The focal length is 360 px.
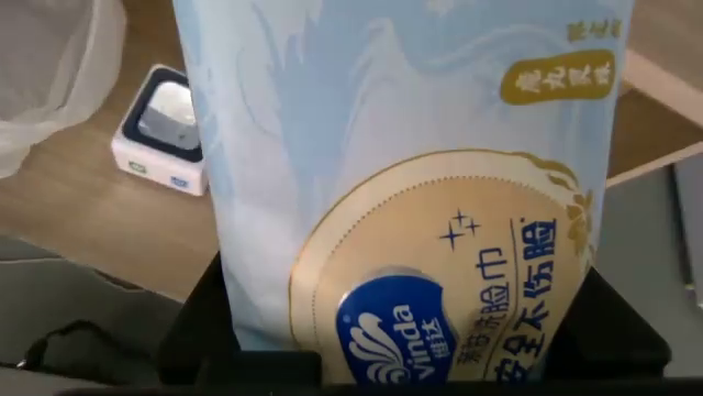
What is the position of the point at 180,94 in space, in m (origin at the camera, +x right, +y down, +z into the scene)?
(-0.192, -0.117, 0.402)

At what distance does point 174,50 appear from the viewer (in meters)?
0.486

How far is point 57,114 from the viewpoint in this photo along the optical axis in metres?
0.355

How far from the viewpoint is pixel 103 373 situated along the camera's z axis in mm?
932

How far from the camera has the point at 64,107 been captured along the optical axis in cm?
36.3

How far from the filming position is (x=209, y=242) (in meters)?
0.417

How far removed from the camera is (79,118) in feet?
1.273

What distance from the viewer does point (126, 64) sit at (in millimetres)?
455

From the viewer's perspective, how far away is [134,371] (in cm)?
95.5

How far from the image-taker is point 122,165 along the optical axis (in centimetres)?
38.8
